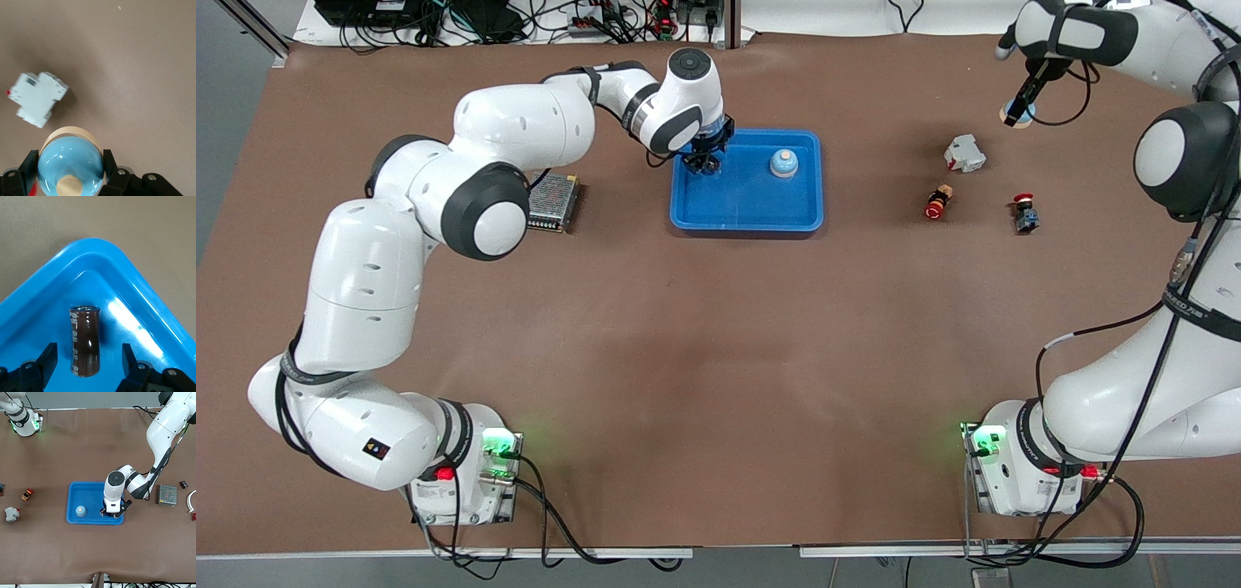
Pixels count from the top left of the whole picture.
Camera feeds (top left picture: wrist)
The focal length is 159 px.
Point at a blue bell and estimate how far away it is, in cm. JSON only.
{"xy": [70, 162], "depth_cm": 12.2}
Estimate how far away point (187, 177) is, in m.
0.28
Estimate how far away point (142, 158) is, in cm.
27.8
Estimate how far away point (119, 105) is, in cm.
26.3
